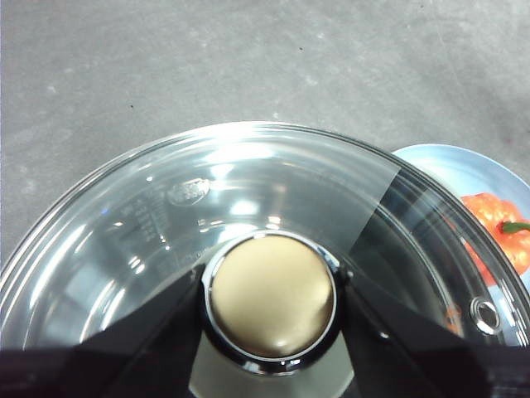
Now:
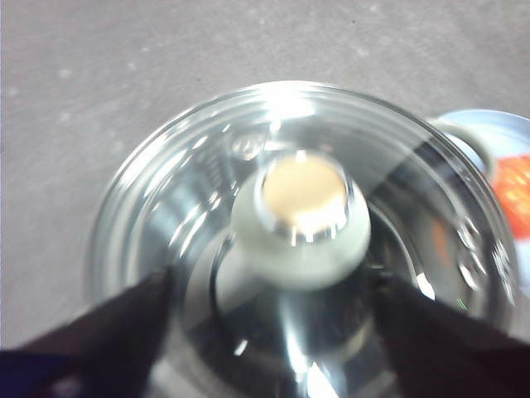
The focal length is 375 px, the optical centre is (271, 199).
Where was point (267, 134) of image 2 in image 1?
[216, 178]
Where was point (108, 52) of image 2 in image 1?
[23, 73]
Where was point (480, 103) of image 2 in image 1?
[430, 135]
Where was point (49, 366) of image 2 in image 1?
on the gripper
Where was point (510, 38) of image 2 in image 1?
[454, 70]
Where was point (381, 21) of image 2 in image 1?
[328, 49]
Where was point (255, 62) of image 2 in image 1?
[197, 88]
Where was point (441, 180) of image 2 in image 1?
[414, 234]
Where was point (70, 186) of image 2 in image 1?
out of view
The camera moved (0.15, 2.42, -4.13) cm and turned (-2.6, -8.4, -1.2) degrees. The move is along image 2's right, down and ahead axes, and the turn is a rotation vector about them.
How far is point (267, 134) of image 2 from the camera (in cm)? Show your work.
Same point in image 1: (216, 178)
Lens distortion: small
Without the rotation = (216, 178) rotated by (2.6, 8.4, 1.2) degrees = (272, 161)
Shift in y = 161 - 134 = 27 px
Pixels from centre = 161 - 199 = -38 px
Depth = (focal length × move down - pixels from centre × move ahead) / shift = (375 × 2.42 - (-38) × (-4.13)) / 27 = (907.5 - 156.94) / 27 = 750.56 / 27 = 27.8 cm
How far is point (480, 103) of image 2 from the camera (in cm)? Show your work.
Same point in image 1: (430, 135)
Lens distortion: small
Without the rotation = (430, 135) rotated by (2.6, 8.4, 1.2) degrees = (503, 116)
Shift in x = 503 - 480 = 23 px
Pixels from centre = 503 - 271 = 232 px
Depth = (focal length × move right - pixels from centre × move ahead) / shift = (375 × 0.15 - 232 × (-4.13)) / 23 = (56.25 - (-958.16)) / 23 = 1014.41 / 23 = 44.1 cm
